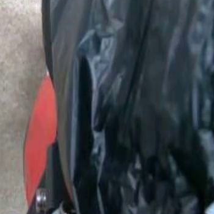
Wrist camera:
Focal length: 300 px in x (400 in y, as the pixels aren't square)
### So which is further, the spot at (37, 67) or the spot at (14, 136)? Answer in JSON.
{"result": "spot at (37, 67)"}

### depth from camera for the spot at (17, 198)
[centimeters] Answer in JSON.
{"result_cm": 38.9}

### how far away is the spot at (1, 194) from the camera in this shot
[centimeters] Answer in JSON.
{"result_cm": 38.0}

### How far apart, point to point, are the spot at (1, 194) and the spot at (14, 136) in centimeters? Answer in JSON.
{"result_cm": 6.9}

### Depth of the spot at (12, 129) from the viewer in centimeters? Answer in JSON.
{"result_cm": 42.2}

### How far do you reckon the spot at (12, 129) is from the spot at (17, 198) in centimeters? Answer in JSON.
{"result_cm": 7.8}

